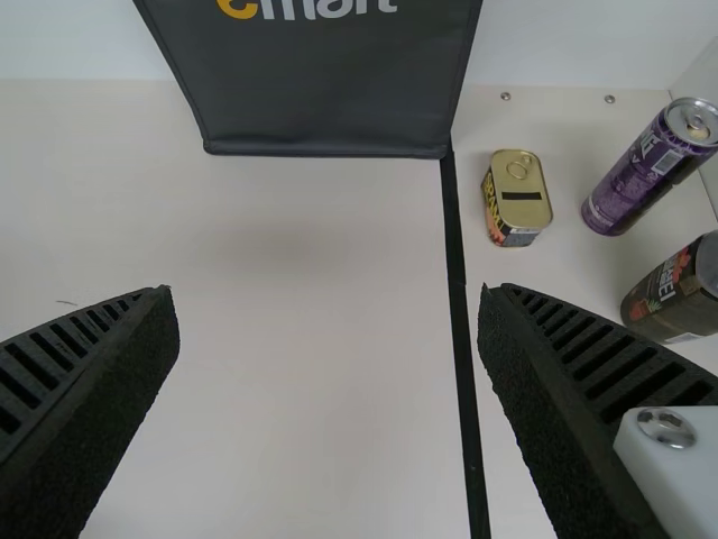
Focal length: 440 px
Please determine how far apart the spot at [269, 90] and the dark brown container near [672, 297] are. 16.8 inches
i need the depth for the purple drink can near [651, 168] 15.7 inches
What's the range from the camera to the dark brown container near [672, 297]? 14.8 inches
